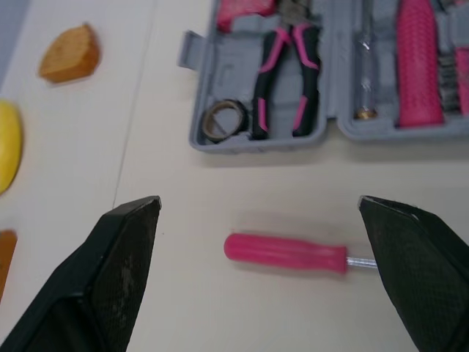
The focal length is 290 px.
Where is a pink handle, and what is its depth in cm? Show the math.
Pixel: (287, 253)
Edge pixels: (224, 246), (345, 260)
Size in pixels = √((345 − 224)² + (260 − 246)²) = 122 px
Real size ≈ 8.5 cm
Distance from the camera = focal length × real size / size in pixels = 290 × 8.5 / 122 = 20.2 cm
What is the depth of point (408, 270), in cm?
7.3
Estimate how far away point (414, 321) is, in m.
0.071
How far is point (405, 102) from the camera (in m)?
0.182
